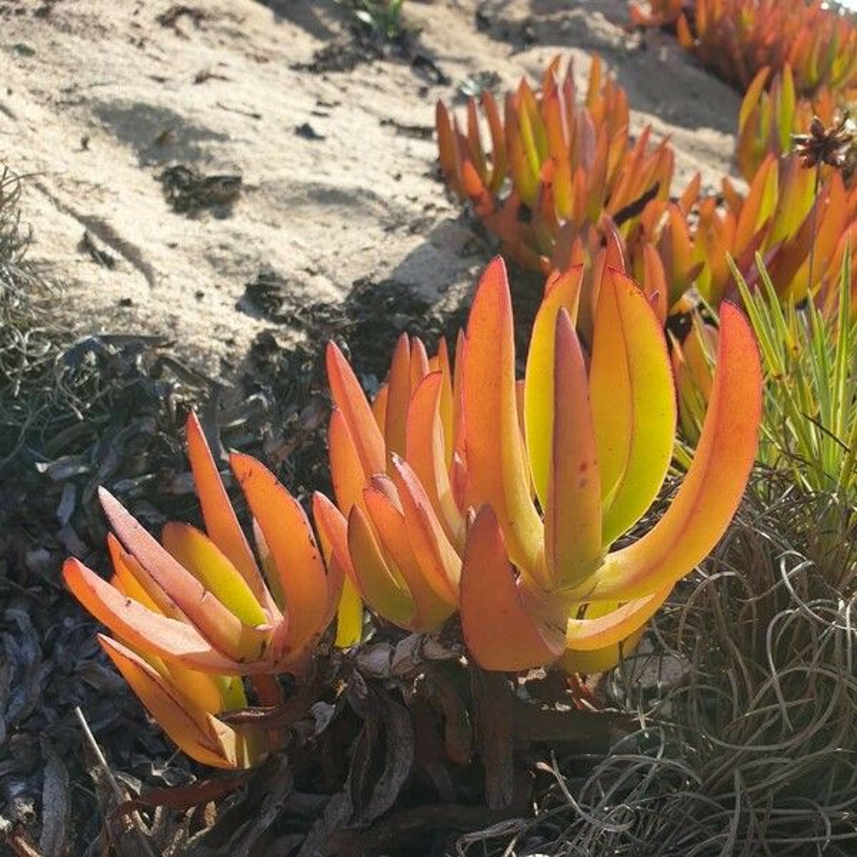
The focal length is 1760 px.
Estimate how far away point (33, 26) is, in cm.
95.8
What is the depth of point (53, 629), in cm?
60.5
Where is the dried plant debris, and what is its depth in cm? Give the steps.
Position in the image: (200, 190)
Edge pixels: (157, 179), (240, 194)
Apparent span = √((240 − 157)² + (194 − 179)²) = 84 px
Physical span ≈ 4.0 cm
Depth = focal length × physical span ÷ apparent span = 1760 × 4.0 ÷ 84 = 83.8 cm
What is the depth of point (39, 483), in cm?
63.8
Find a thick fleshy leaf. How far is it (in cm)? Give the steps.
Position in the image: (499, 422)
Edge pixels: (487, 267), (522, 567)
Apparent span = √((522 − 487)² + (567 − 267)²) = 302 px
Physical span ≈ 7.7 cm
Depth = focal length × physical span ÷ apparent span = 1760 × 7.7 ÷ 302 = 44.9 cm
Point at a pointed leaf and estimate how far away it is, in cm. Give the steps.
Position in the image: (702, 477)
Edge pixels: (639, 597), (750, 329)
Apparent span = √((750 − 639)² + (597 − 329)²) = 290 px
Physical span ≈ 7.0 cm
Depth = focal length × physical span ÷ apparent span = 1760 × 7.0 ÷ 290 = 42.5 cm
